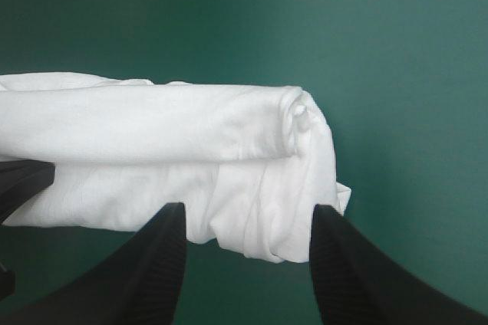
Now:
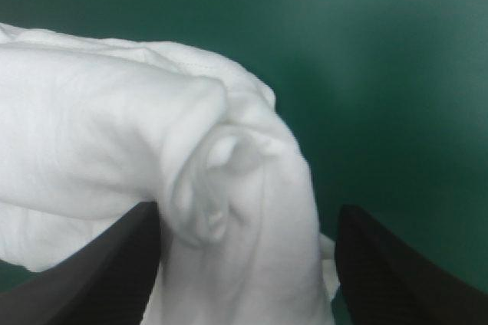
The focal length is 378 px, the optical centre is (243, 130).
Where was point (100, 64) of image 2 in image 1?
[233, 87]
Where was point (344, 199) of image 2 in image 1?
[349, 167]
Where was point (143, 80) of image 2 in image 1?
[257, 92]
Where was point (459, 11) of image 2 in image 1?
[397, 70]
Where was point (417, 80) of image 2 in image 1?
[381, 102]
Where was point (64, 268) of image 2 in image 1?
on the gripper
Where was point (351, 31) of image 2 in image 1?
[348, 80]
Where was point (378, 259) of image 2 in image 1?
on the gripper
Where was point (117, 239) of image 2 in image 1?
on the gripper
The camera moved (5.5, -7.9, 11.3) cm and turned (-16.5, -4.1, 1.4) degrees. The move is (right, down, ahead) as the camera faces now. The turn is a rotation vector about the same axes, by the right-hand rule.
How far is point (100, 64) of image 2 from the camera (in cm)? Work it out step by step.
Match in image 1: (233, 87)
Lens distortion: small
Without the rotation = (233, 87) rotated by (16.5, 4.1, -1.4) degrees = (258, -31)
Shift in x = 258 - 100 = 158 px
Pixels from centre = 258 - 243 = 15 px
Depth = (focal length * move right - pixels from centre * move ahead) / shift = (378 * 5.5 - 15 * 11.3) / 158 = (2079 - 169.5) / 158 = 1909.5 / 158 = 12.1 cm
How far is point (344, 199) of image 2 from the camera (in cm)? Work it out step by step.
Match in image 1: (349, 167)
Lens distortion: small
Without the rotation = (349, 167) rotated by (16.5, 4.1, -1.4) degrees = (380, 54)
Shift in y = 54 - 199 = -145 px
Pixels from centre = 54 - 130 = -76 px
Depth = (focal length * move down - pixels from centre * move ahead) / shift = (378 * (-7.9) - (-76) * 11.3) / (-145) = (-2986.2 - (-858.8)) / (-145) = -2127.4 / (-145) = 14.7 cm
